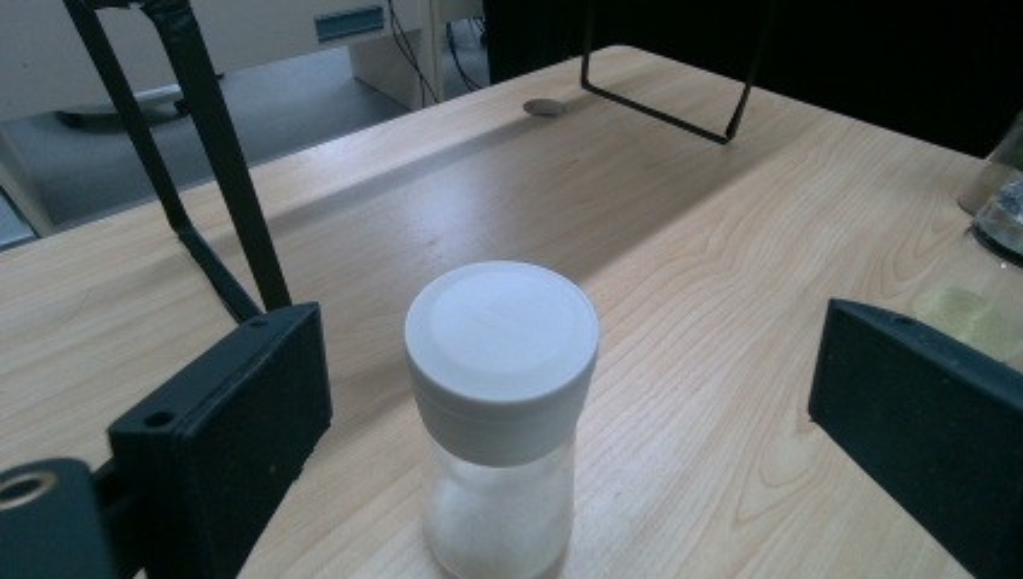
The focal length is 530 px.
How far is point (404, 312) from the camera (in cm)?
39.9
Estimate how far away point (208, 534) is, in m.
0.062
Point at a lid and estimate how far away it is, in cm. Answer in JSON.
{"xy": [503, 331], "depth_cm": 17.2}
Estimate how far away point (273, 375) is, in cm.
7.7
